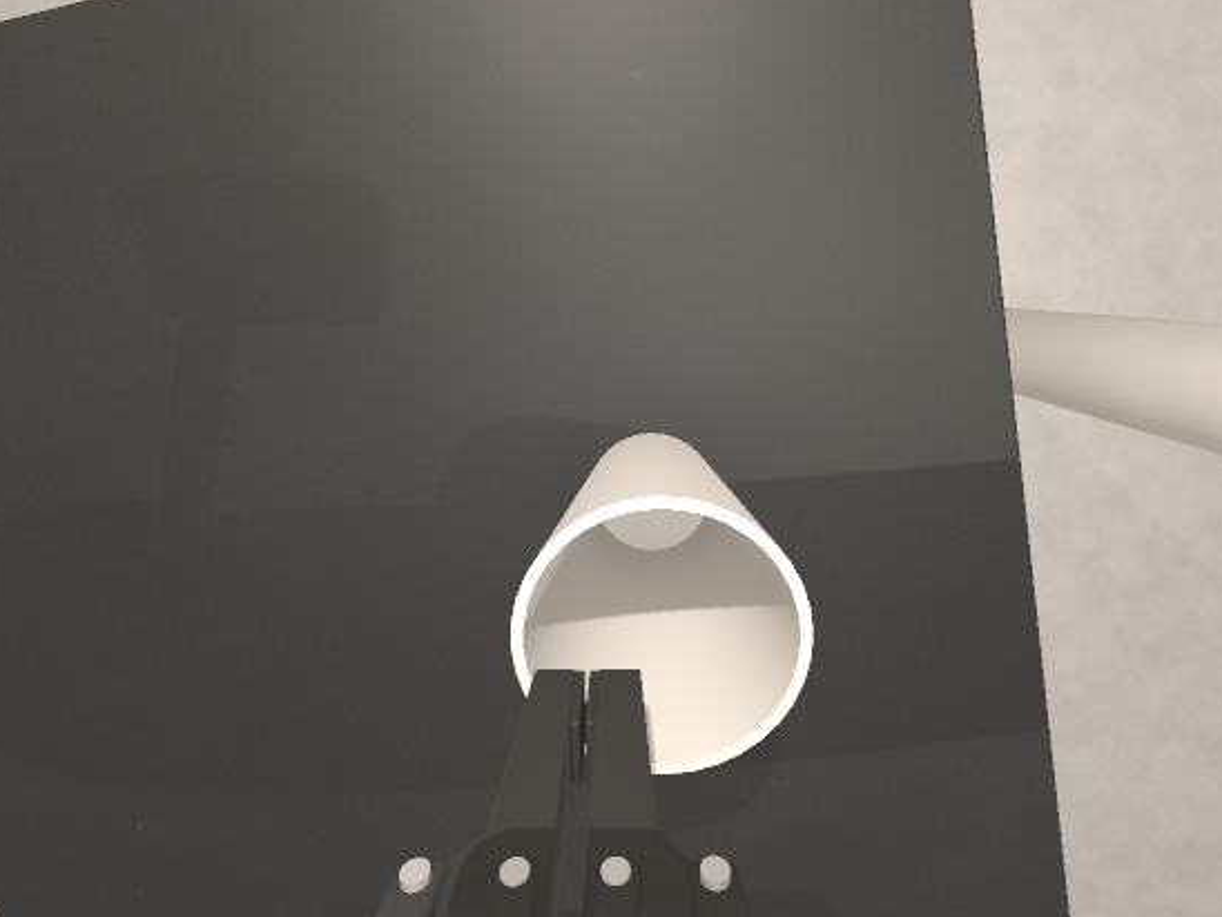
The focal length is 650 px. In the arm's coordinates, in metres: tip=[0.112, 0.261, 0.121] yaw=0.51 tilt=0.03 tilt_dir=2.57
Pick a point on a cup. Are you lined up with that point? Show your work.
Cup: pixel (670, 603)
Spot straight below the gripper: (609, 520)
Error right in the picture ≈ 0.023 m
Error up in the picture ≈ -0.016 m
Picture right, in the arm's axes = (cos(yaw), sin(yaw)) = (cos(0.51), sin(0.51)) = (0.873, 0.488)
Picture up, in the arm's axes = (-sin(yaw), cos(yaw)) = (-0.488, 0.873)
Move = error right × picture right + error up × picture up = 0.023 × (0.873, 0.488) + (-0.016) × (-0.488, 0.873) = (0.028, -0.003) m
Goal = tip + move = (0.112, 0.261) + (0.028, -0.003) = (0.140, 0.258) m
Distance to move = √(0.028² + (-0.003)²) = 0.028 m
Lined up (within 0.02 m)? 0.028 ≥ 0.02, so no
